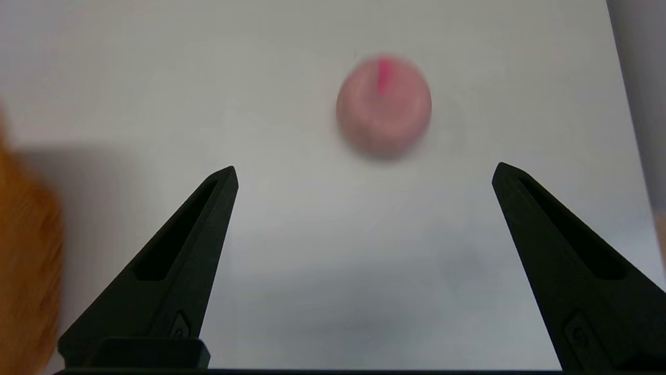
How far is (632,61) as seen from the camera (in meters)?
0.28

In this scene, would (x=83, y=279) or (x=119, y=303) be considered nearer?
(x=119, y=303)

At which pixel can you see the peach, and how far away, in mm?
(384, 104), 209 mm

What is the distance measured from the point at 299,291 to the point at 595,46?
32.5 centimetres

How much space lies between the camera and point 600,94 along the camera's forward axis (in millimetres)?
283

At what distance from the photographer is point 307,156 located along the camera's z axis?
244 millimetres

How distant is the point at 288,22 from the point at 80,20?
0.497 feet

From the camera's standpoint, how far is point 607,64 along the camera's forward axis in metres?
0.29

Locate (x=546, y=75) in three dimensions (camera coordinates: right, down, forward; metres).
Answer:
(0.178, -0.095, 0.280)

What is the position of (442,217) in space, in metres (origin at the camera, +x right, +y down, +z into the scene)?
(0.080, 0.020, 0.247)

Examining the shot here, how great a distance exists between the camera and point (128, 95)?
0.24 metres

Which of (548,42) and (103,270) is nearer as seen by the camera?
(103,270)

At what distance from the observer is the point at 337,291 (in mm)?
229

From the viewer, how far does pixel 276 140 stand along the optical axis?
0.24 m

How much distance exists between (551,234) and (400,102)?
137 millimetres

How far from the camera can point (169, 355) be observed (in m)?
0.06

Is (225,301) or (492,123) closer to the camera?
(225,301)

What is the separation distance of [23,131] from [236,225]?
6.20 inches
